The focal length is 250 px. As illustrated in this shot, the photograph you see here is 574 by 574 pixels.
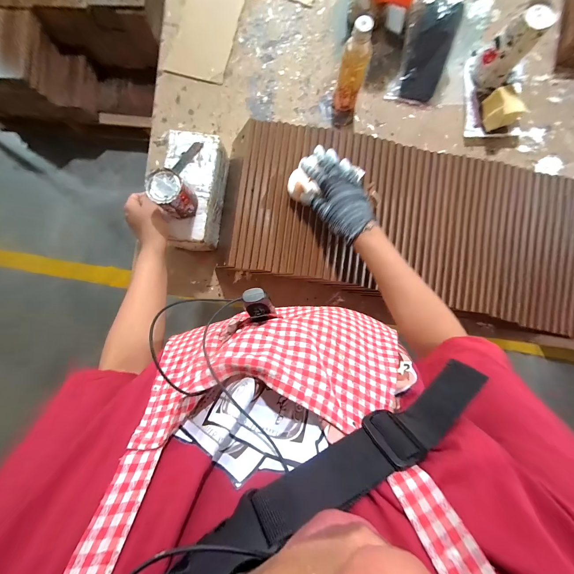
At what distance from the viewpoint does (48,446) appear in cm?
24.5

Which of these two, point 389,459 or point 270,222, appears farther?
point 270,222

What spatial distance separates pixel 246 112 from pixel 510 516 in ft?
2.47

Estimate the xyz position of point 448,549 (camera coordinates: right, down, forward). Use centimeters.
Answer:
(8.1, 13.2, 12.4)

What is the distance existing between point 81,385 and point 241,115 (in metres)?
0.63

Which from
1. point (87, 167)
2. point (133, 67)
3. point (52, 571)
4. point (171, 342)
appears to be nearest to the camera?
point (52, 571)

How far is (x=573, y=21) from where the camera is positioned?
0.55 meters

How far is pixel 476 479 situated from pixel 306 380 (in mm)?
114

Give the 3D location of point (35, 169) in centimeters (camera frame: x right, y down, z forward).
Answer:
(-155.4, -72.3, 152.7)

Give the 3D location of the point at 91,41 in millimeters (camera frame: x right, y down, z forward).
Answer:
(-996, -1250, 1256)

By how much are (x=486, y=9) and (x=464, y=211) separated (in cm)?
56.0

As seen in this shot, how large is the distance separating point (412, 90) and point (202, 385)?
0.78 meters

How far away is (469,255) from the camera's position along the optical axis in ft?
1.58

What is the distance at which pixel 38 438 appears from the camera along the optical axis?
0.816ft

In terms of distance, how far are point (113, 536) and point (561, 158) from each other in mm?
964

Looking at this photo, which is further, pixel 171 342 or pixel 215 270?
pixel 215 270

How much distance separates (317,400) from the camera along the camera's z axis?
175mm

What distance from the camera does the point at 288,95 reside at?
0.60 meters

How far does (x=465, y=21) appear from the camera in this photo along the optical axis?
61.2cm

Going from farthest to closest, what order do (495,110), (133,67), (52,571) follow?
1. (133,67)
2. (495,110)
3. (52,571)

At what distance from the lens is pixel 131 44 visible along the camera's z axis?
130.3cm

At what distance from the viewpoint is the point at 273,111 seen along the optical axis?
60.4 cm
